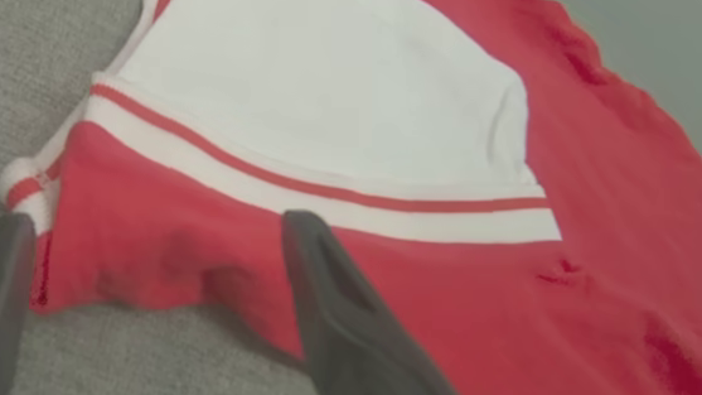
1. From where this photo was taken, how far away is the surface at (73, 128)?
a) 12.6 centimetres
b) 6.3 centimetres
a)
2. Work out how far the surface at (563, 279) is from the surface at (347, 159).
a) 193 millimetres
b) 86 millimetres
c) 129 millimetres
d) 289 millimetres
b)
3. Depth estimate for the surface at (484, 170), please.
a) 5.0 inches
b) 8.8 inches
b)
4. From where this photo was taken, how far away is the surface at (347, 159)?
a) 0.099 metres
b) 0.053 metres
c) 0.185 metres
c)
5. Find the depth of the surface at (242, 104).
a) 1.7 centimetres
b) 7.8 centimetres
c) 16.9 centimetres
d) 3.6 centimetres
c)
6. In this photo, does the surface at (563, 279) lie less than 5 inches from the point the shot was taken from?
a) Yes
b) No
b)
